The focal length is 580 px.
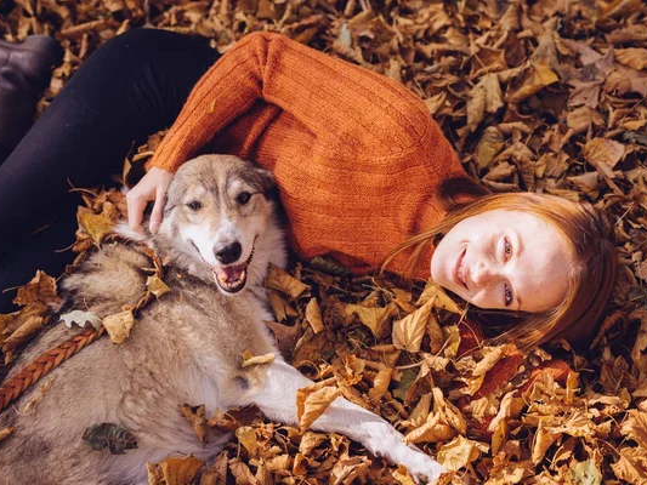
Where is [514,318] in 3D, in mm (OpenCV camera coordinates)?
(1176, 468, 3560)

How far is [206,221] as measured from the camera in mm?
3337

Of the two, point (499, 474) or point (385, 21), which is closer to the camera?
point (499, 474)

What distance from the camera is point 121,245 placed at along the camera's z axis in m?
3.61

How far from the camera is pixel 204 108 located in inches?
138

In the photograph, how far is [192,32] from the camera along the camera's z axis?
4.75 meters

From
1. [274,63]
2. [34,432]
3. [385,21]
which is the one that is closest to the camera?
[34,432]

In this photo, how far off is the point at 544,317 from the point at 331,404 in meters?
1.30

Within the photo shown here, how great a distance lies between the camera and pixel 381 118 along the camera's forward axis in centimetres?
324

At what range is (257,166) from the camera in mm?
3671

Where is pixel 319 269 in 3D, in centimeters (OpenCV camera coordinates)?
(-2, 18, 385)

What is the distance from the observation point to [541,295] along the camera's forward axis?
303 centimetres

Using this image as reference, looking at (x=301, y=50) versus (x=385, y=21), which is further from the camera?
(x=385, y=21)

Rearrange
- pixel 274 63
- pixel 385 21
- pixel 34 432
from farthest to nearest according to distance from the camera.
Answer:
pixel 385 21 → pixel 274 63 → pixel 34 432

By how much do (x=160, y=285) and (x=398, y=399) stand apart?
5.16 feet

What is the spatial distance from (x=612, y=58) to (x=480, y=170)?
1347mm

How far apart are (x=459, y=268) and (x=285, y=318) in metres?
1.17

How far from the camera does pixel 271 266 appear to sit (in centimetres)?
373

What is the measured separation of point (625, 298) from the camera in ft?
11.7

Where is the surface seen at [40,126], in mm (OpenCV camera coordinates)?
(-1794, -736, 3683)

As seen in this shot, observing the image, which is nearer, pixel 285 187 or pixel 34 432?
pixel 34 432

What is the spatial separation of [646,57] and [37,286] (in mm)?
4502

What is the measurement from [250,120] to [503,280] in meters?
1.82
